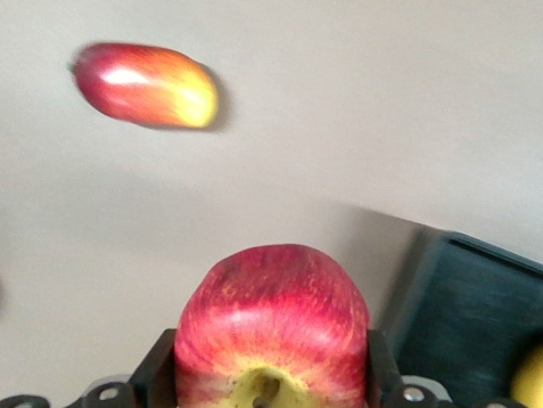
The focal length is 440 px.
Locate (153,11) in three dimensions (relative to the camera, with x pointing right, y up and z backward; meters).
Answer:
(-0.105, 0.172, -0.398)

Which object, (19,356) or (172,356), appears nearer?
(172,356)

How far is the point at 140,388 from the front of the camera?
123 millimetres

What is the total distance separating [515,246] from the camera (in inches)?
14.79

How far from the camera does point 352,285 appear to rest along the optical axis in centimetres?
15.5

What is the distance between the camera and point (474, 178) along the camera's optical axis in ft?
1.23

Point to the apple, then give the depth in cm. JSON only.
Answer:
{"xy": [271, 350], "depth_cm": 12.9}

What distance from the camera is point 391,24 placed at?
0.37m

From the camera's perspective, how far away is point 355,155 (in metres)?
0.39

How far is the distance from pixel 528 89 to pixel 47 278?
1.556ft

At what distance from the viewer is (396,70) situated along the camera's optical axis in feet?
1.23

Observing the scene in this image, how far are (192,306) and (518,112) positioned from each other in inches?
13.56

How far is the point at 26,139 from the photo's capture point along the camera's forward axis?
1.398 feet

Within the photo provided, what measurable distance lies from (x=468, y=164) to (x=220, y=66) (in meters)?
0.23

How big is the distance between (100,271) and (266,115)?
0.709ft

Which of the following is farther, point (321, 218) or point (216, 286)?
point (321, 218)

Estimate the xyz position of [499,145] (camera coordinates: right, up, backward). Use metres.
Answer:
(0.198, 0.051, -0.369)

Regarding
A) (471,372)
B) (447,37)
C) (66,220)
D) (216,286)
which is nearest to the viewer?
(216,286)
